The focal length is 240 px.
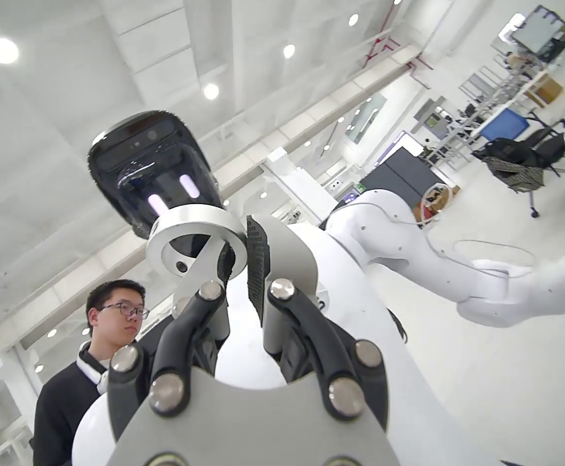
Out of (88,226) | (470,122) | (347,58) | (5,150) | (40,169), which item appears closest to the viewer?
(5,150)

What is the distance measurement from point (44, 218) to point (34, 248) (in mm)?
659

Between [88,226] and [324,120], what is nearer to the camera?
[88,226]

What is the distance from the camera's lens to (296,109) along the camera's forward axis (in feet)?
18.651

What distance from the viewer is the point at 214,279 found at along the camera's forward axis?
0.315 feet

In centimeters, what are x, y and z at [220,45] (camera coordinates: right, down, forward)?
(-102.3, -306.2, 368.3)

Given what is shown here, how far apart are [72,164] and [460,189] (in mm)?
6260

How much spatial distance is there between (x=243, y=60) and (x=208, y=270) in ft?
15.584

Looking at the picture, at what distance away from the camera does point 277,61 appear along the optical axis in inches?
168.97

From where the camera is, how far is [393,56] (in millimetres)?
5841

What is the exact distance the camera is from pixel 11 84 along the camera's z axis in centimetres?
220.7

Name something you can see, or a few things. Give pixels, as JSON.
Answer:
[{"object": "silver ring", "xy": [186, 219]}]

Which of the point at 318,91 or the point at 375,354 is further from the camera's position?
the point at 318,91

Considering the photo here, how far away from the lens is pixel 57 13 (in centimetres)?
211.5

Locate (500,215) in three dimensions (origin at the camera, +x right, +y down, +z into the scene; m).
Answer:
(2.285, -0.186, 2.568)

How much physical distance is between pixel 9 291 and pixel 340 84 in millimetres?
8523

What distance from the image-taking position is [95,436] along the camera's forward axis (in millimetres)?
239

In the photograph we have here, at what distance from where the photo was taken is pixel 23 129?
2585 mm
